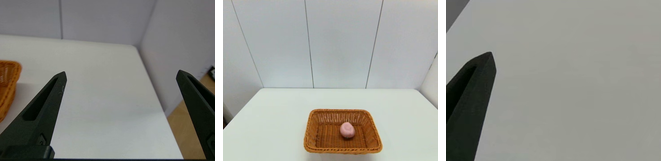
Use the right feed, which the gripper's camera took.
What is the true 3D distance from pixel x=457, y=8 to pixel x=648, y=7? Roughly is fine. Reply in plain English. Roughly 50cm.
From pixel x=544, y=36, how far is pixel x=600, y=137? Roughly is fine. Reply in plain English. Close to 20cm.
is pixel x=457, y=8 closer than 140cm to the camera yes
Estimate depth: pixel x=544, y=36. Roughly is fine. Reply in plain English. Estimated at 51cm.
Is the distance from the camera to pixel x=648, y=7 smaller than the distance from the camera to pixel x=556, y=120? no
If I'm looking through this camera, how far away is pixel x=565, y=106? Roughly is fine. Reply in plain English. Looks like 40cm.
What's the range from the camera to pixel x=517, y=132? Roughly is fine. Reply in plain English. Somewhere near 37cm.
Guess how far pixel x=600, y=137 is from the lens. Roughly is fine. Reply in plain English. It's 36cm away.
